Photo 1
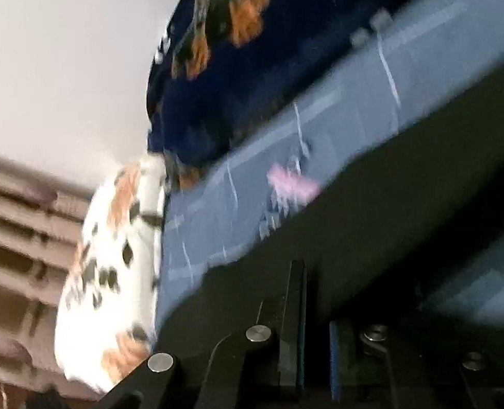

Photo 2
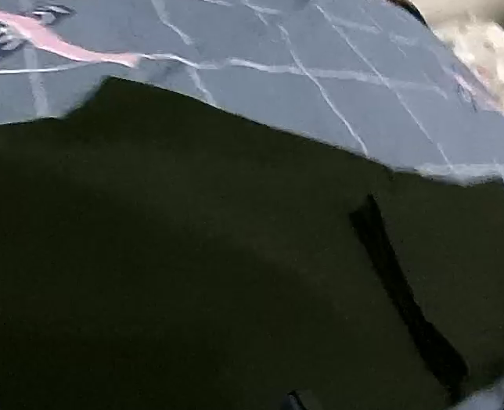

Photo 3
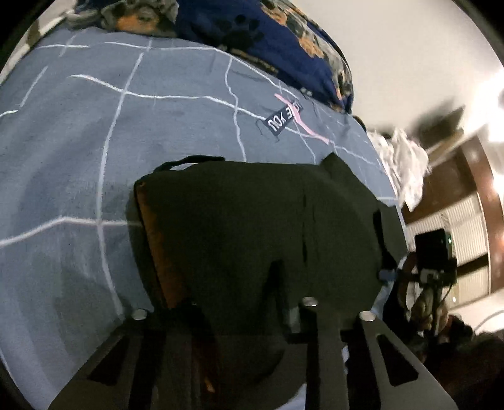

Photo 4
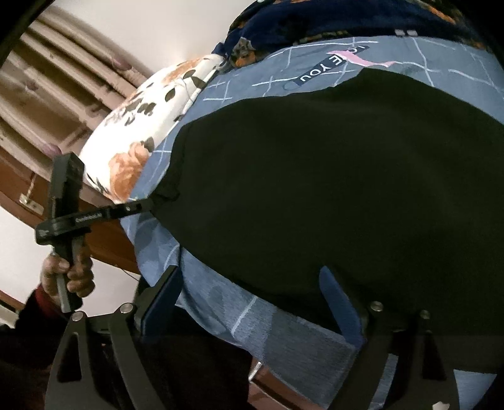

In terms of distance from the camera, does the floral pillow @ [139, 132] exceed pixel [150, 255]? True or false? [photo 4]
true
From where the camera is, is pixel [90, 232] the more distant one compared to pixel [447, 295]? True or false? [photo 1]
true
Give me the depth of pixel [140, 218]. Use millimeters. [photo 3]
approximately 101 millimeters
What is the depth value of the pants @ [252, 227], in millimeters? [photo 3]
approximately 101 millimeters
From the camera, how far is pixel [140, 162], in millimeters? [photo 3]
approximately 113 millimeters
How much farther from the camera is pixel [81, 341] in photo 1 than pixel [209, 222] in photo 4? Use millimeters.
476 millimeters
